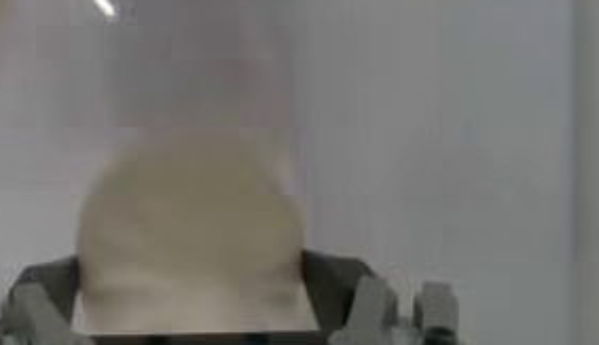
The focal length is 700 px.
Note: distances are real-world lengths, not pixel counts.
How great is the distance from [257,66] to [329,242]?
8.9 cm

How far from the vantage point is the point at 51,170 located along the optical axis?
0.270 m

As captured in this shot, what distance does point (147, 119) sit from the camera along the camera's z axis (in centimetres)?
28.3

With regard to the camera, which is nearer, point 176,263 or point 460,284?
point 176,263

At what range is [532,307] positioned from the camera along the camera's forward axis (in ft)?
1.224

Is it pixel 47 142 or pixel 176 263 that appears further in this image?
pixel 47 142

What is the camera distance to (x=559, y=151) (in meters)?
0.375

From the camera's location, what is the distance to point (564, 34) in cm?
37.1

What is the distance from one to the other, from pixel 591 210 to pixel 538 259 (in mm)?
39

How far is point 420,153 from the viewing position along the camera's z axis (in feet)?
1.123

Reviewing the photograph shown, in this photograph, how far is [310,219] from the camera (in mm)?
321

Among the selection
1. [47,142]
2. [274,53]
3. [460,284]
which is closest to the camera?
[47,142]

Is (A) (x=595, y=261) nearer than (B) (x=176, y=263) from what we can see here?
No

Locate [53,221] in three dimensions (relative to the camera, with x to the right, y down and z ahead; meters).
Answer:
(-0.099, 0.020, 0.271)

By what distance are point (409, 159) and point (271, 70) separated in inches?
3.43

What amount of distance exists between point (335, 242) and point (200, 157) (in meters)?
0.107

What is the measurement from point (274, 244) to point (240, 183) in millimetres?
23

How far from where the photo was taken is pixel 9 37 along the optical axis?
259 mm

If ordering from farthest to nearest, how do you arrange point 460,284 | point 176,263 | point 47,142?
point 460,284, point 47,142, point 176,263

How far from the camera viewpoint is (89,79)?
27.3 centimetres

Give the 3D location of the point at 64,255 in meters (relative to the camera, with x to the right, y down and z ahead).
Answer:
(-0.095, 0.034, 0.274)

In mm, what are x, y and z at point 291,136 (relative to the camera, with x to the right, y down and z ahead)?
(-5, -15, 297)

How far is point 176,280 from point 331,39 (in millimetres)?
145
